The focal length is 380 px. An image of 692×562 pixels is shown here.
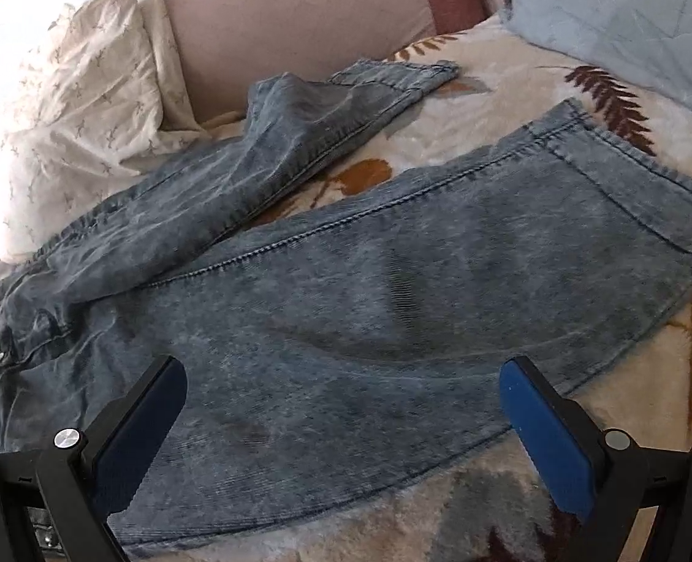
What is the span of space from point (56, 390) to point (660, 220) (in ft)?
1.392

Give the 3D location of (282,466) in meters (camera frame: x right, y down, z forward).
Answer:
(-0.027, 0.080, 0.147)

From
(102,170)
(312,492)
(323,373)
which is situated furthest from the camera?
(102,170)

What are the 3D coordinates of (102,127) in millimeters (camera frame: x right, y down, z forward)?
(-275, -167, 332)

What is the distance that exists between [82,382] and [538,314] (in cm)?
29.4

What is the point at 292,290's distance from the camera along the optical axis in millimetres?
220

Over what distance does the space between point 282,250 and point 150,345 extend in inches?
4.39

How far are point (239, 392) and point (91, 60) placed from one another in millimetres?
451

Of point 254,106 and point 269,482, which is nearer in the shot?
point 269,482

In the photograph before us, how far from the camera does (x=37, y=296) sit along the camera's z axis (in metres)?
0.251

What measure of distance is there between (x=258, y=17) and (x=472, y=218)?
0.385m

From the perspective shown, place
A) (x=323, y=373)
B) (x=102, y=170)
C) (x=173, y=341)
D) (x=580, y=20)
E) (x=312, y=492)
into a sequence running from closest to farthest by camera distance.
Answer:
(x=312, y=492) → (x=323, y=373) → (x=173, y=341) → (x=580, y=20) → (x=102, y=170)

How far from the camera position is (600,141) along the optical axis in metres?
0.206

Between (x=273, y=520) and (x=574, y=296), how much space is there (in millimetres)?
165

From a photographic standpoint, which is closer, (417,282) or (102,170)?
(417,282)

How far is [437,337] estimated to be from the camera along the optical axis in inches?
6.76

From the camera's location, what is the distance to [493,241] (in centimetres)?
19.4

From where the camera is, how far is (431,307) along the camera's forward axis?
182 mm

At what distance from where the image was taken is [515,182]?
0.211 m

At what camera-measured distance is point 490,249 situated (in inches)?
7.56

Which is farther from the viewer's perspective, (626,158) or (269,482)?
(626,158)

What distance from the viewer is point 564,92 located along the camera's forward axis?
26.9cm

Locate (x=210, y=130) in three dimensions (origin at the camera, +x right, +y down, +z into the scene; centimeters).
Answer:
(-17.3, -18.9, 42.9)
